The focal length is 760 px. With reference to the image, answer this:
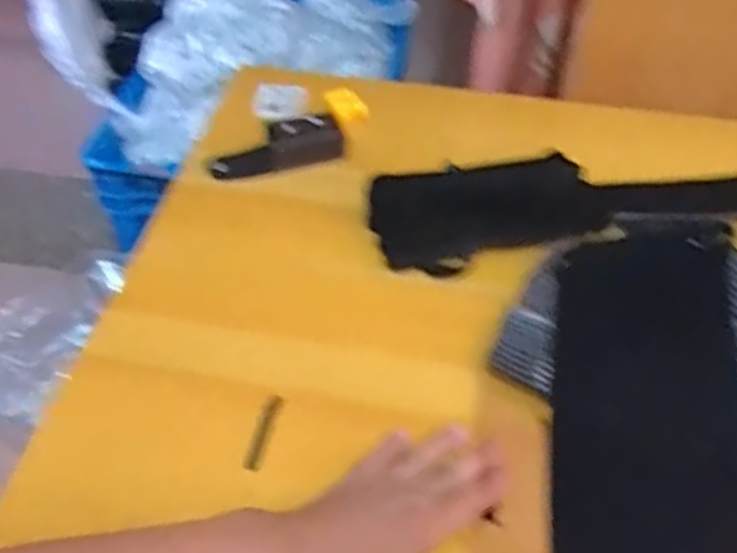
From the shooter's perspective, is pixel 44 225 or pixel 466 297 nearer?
pixel 466 297

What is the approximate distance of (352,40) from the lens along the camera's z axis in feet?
3.843

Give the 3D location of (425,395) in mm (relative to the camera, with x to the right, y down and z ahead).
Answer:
(44, 91, 585)

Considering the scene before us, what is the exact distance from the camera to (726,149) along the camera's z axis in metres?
0.760

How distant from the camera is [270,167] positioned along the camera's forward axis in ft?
2.419

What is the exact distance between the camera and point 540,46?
3.322 ft

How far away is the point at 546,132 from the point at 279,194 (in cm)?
27.2

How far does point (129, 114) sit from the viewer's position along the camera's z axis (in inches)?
43.98

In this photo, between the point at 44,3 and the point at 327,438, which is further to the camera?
the point at 44,3

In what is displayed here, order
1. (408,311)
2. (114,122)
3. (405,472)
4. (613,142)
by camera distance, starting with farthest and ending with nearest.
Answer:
(114,122)
(613,142)
(408,311)
(405,472)

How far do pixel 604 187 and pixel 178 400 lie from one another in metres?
0.431

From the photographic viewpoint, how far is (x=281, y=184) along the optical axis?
0.727 meters

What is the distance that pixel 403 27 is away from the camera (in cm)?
130.7

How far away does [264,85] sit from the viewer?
819 mm

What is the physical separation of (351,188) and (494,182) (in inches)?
5.22

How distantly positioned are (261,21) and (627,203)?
59.9 centimetres

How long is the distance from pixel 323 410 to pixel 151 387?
0.130 meters

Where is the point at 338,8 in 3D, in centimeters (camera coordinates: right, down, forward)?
(-5.0, -45.2, 128.3)

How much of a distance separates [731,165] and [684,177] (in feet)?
0.181

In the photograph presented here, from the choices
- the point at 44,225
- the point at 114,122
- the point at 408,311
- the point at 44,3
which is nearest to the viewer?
the point at 408,311

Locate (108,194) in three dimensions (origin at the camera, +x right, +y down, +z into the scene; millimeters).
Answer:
(-368, -116, 1073)

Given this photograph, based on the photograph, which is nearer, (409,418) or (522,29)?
(409,418)

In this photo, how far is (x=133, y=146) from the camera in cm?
111.2
